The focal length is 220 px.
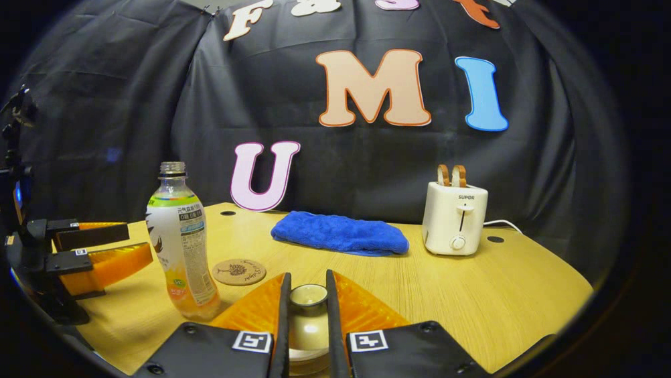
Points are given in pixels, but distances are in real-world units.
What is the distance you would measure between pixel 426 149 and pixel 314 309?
63.0 centimetres

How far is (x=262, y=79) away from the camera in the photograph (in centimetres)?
71.3

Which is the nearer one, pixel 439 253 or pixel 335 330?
pixel 335 330

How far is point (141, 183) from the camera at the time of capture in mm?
680

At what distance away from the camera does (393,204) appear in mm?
670

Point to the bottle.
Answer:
[183, 244]

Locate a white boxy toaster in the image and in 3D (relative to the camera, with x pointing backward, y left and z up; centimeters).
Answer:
(455, 217), at (-38.4, -24.3, -6.6)

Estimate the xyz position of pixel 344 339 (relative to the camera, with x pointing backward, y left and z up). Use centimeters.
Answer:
(-6.5, -0.6, -6.7)

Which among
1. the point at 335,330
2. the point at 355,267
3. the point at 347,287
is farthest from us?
the point at 355,267

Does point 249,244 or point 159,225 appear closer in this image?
point 159,225

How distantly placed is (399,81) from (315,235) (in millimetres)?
588

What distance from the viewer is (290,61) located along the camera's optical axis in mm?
676

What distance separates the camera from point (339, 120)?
2.170 ft

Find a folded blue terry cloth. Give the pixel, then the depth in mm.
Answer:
(340, 233), 483 mm

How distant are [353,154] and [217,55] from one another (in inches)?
35.55

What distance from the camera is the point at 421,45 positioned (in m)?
0.559

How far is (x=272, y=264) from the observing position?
0.355 metres

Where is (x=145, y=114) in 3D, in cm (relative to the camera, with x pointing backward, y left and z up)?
(-63.6, 85.9, 38.9)

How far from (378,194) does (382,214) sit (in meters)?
0.077

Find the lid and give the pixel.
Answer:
(308, 331)

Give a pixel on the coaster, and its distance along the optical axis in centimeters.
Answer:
[240,271], 30.1 centimeters

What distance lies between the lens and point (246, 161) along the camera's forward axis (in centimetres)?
73.8
